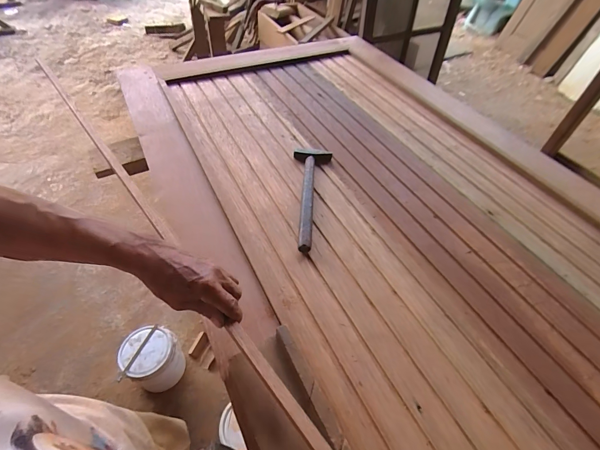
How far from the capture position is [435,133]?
829 millimetres

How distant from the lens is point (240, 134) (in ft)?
2.635

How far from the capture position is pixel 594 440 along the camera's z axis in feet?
1.348

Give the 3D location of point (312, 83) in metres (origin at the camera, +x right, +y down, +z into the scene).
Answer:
(0.039, -0.445, 0.993)

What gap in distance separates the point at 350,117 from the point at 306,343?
63.9 centimetres

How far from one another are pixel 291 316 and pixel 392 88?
2.599 ft

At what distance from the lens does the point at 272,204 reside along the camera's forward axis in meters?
0.651

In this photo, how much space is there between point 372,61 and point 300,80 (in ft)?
0.984

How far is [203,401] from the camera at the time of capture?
1160 millimetres

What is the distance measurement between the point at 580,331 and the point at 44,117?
2967 mm

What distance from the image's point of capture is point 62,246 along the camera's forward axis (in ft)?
1.200

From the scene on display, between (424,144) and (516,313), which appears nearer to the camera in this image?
(516,313)

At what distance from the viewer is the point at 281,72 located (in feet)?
3.357

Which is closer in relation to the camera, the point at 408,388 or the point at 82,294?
the point at 408,388

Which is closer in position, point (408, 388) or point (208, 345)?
point (408, 388)

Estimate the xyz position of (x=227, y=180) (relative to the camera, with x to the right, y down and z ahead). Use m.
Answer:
(-0.158, -0.098, 0.689)

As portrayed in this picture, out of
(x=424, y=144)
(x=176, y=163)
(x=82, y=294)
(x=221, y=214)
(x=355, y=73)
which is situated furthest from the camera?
(x=82, y=294)

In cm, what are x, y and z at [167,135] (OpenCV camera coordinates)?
(-32.3, -21.7, 76.5)

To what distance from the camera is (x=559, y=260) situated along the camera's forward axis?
0.593 meters

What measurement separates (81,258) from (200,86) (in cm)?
72.9

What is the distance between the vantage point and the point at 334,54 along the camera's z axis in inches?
44.14

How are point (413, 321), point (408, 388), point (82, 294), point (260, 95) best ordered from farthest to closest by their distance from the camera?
point (82, 294) → point (260, 95) → point (413, 321) → point (408, 388)
